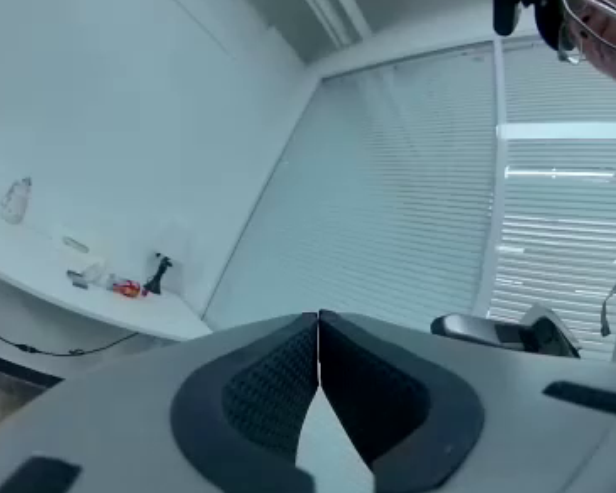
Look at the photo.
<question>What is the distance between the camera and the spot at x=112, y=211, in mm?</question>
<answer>About 1069 millimeters.</answer>
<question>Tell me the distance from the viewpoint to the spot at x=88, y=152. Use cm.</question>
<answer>92.4 centimeters, roughly.</answer>
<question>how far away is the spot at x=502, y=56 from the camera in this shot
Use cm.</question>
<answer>Close to 73.5 centimeters.</answer>
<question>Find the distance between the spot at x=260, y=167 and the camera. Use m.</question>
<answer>It's about 1.494 meters away.</answer>
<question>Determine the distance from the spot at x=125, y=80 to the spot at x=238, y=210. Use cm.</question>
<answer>My estimate is 92.5 centimeters.</answer>
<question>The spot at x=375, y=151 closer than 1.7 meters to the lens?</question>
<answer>yes</answer>
